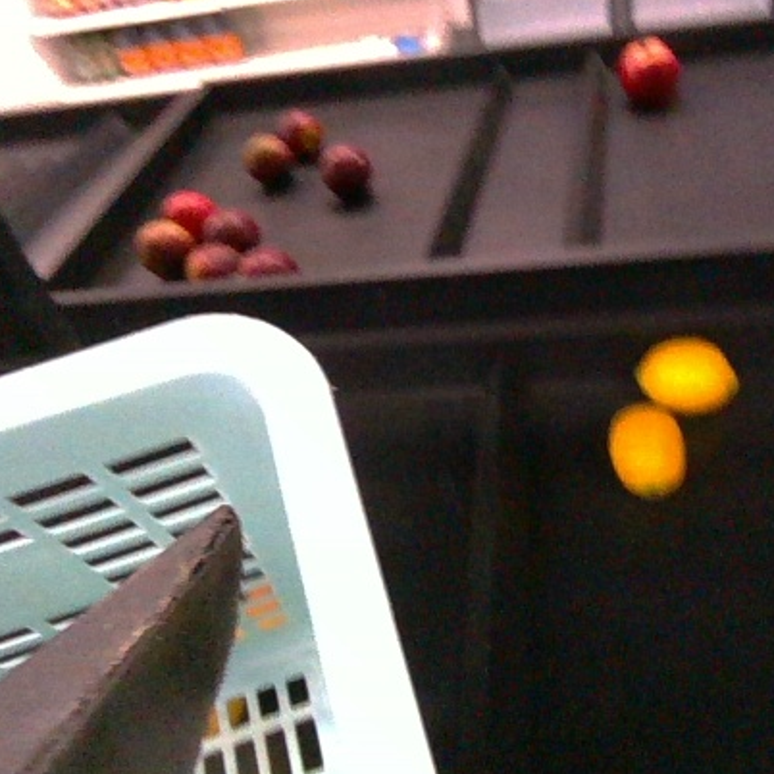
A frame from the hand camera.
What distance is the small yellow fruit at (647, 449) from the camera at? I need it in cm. 67.0 cm
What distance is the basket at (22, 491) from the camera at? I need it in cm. 23.0 cm
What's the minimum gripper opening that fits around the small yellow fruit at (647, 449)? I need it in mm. 65 mm
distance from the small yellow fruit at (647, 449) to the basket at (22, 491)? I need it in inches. 20.8 in
